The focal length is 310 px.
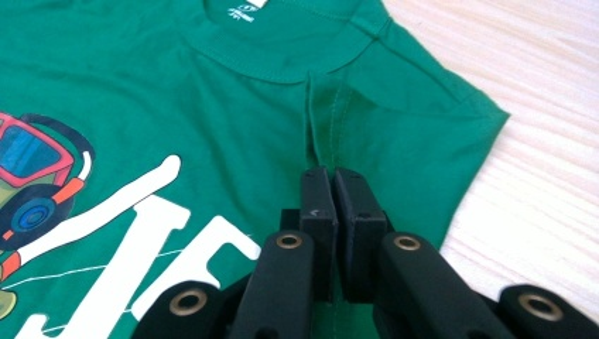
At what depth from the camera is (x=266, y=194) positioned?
4.74 inches

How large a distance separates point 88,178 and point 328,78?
12.5 centimetres

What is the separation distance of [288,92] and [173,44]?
0.242 feet

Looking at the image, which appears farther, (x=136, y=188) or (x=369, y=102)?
(x=369, y=102)

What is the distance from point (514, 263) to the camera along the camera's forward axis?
12.8 cm

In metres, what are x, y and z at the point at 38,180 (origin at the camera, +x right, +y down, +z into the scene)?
(-0.115, 0.005, 0.135)

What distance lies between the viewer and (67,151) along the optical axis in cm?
14.2

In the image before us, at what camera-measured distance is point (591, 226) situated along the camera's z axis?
13.6 cm

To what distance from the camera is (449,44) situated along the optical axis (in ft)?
0.61

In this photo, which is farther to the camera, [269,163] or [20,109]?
[20,109]

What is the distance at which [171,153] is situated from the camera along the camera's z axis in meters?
0.14

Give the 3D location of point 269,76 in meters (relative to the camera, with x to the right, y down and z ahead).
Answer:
(-0.016, -0.049, 0.162)

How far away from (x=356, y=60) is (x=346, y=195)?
4.36 inches

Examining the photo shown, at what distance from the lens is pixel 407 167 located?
0.434 ft

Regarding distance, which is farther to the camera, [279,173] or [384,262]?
[279,173]

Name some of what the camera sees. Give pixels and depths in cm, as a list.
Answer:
- green T-shirt (233, 127): 14.3 cm

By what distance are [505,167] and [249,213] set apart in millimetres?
124

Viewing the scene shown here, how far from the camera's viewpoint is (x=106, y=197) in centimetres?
13.3
